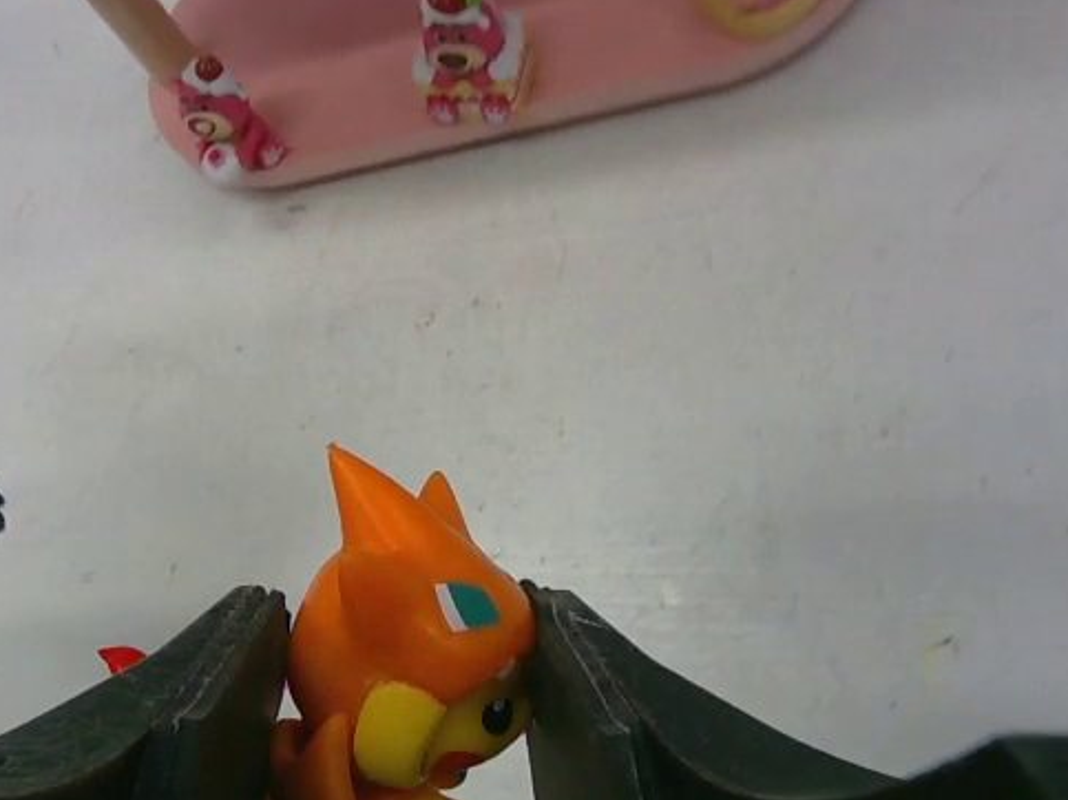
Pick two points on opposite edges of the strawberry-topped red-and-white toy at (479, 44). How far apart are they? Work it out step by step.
Real size: about 4.7 cm
Edges: (421, 44), (525, 44)
Size in pixels = 525 - 421 = 104 px
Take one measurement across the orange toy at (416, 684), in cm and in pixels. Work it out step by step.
Real size: about 3.5 cm
Edges: (291, 664), (527, 703)
Size in pixels = sqrt((527 - 291)^2 + (703 - 664)^2) = 239 px
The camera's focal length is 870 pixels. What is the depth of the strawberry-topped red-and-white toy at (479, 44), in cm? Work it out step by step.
Distance = focal length * real size / size in pixels = 870 * 4.7 / 104 = 39.3 cm
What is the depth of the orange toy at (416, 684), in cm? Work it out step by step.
Distance = focal length * real size / size in pixels = 870 * 3.5 / 239 = 12.7 cm
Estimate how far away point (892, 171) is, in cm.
37.8
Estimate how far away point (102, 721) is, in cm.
8.4
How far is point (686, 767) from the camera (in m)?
0.07
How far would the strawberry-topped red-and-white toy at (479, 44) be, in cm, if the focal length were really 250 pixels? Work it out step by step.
Distance = focal length * real size / size in pixels = 250 * 4.7 / 104 = 11.3 cm
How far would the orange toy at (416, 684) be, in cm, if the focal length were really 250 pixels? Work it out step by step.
Distance = focal length * real size / size in pixels = 250 * 3.5 / 239 = 3.7 cm
